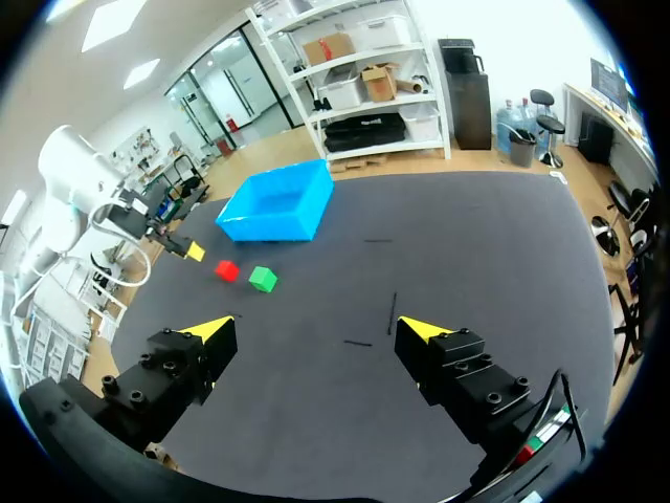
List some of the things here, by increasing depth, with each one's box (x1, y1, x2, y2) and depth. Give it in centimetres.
- green cube: [249, 266, 277, 293]; 34.9 cm
- red cube: [215, 261, 240, 282]; 40.7 cm
- blue plastic bin: [216, 159, 334, 241]; 51.9 cm
- cardboard box: [361, 63, 398, 102]; 117.8 cm
- white metal shelf: [309, 91, 436, 124]; 125.2 cm
- clear plastic storage box: [318, 63, 366, 110]; 131.2 cm
- clear plastic storage box: [399, 103, 441, 141]; 137.4 cm
- white metal shelf: [327, 137, 445, 161]; 158.3 cm
- black bag: [325, 113, 405, 152]; 168.0 cm

